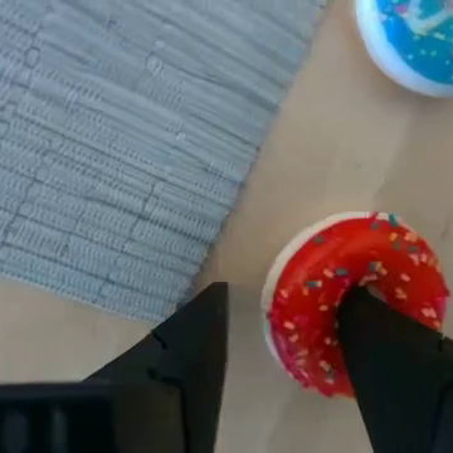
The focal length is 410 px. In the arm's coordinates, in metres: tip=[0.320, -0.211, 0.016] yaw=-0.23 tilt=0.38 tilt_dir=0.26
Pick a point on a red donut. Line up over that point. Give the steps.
Red donut: pixel (317, 279)
Spot straight below the gripper: (286, 301)
Gap right in the image ≈ 0.008 m
Gap up in the image ≈ 0.006 m
Image right, in the arm's axes = (cos(yaw), sin(yaw)) = (cos(-0.23), sin(-0.23)) = (0.974, -0.228)
Image up, in the arm's axes = (-sin(yaw), cos(yaw)) = (0.228, 0.974)
Move = gap right × image right + gap up × image up = 0.008 × (0.974, -0.228) + 0.006 × (0.228, 0.974) = (0.009, 0.004) m
New position = tip + move = (0.320, -0.211) + (0.009, 0.004) = (0.329, -0.207) m
Length of the move = √(0.009² + 0.004²) = 0.010 m
Lined up already (within 0.02 m)? 0.010 < 0.02, so yes
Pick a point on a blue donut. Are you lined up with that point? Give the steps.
Blue donut: pixel (449, 42)
Spot straight below the gripper: (286, 301)
Gap right in the image ≈ 0.043 m
Gap up in the image ≈ 0.068 m
Image right, in the arm's axes = (cos(yaw), sin(yaw)) = (cos(-0.23), sin(-0.23)) = (0.974, -0.228)
Image up, in the arm's axes = (-sin(yaw), cos(yaw)) = (0.228, 0.974)
Move = gap right × image right + gap up × image up = 0.043 × (0.974, -0.228) + 0.068 × (0.228, 0.974) = (0.057, 0.056) m
New position = tip + move = (0.320, -0.211) + (0.057, 0.056) = (0.377, -0.155) m
Length of the move = √(0.057² + 0.056²) = 0.080 m
Lined up (within 0.02 m)? 0.080 ≥ 0.02, so no
